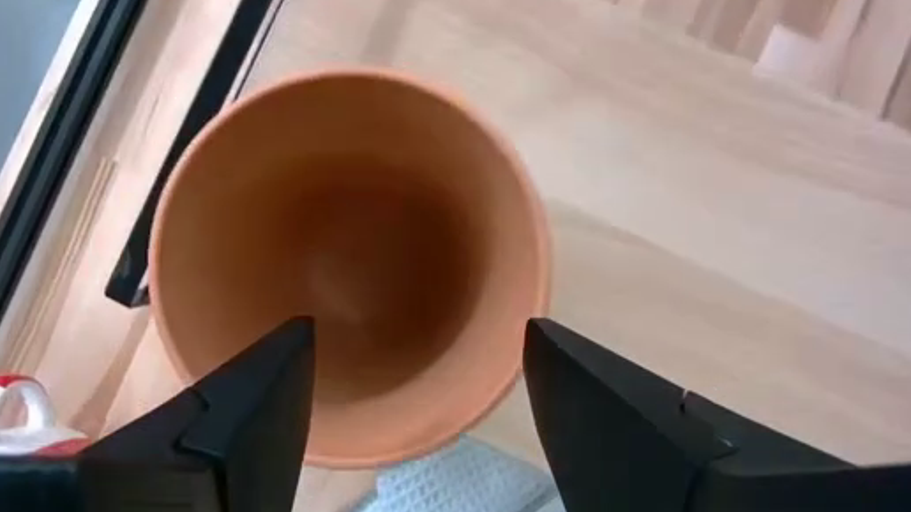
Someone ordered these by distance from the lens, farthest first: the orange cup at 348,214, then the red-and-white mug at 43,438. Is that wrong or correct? Wrong.
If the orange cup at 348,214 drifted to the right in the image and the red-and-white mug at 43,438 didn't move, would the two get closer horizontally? No.
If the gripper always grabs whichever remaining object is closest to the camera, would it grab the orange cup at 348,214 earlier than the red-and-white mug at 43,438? Yes.
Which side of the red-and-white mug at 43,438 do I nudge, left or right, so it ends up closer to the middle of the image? Left.
